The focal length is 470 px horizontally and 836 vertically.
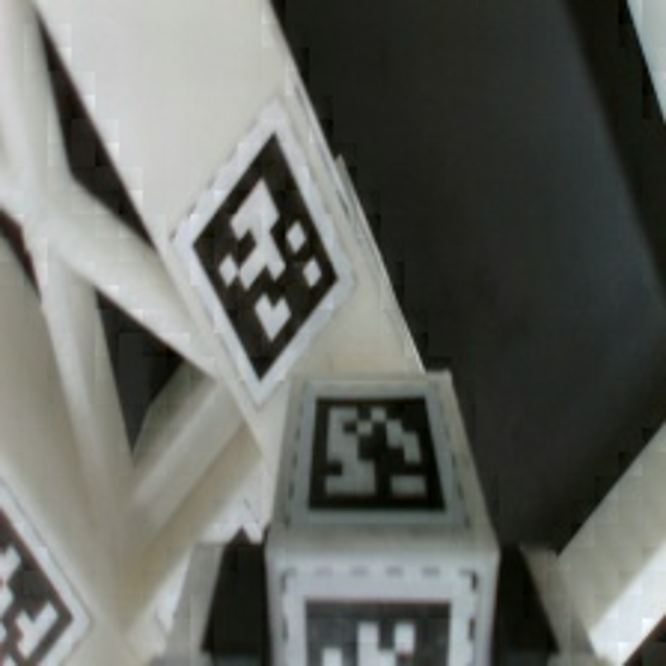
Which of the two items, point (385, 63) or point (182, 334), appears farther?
point (385, 63)

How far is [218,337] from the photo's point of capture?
110 mm

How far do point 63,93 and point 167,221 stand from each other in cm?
9.4

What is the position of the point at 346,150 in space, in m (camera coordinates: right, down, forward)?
(0.003, -0.039, 0.183)

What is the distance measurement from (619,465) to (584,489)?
18mm

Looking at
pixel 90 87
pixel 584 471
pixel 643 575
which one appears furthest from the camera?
pixel 584 471

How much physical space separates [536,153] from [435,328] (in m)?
0.06

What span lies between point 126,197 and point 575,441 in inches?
7.96

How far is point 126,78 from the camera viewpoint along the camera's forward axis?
0.333ft

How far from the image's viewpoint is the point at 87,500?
0.419 feet

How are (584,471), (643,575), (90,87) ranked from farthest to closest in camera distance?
1. (584,471)
2. (643,575)
3. (90,87)

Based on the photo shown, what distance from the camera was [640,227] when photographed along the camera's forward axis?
0.20 metres

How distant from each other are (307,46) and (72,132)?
8.8 centimetres

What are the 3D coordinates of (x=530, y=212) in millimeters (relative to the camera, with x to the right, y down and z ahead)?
(80, -27, 194)

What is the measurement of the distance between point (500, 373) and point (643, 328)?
0.212 ft

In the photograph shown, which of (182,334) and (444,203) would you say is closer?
(182,334)

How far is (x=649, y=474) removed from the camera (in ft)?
0.70

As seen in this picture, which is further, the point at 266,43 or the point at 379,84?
the point at 379,84

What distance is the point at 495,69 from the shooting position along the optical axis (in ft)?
0.59

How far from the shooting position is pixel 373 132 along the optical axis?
0.18 metres

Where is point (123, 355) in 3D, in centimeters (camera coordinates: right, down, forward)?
(-8.7, 0.6, 19.2)

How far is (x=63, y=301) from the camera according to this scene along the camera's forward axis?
0.390 ft

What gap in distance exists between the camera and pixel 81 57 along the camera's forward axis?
10.0cm
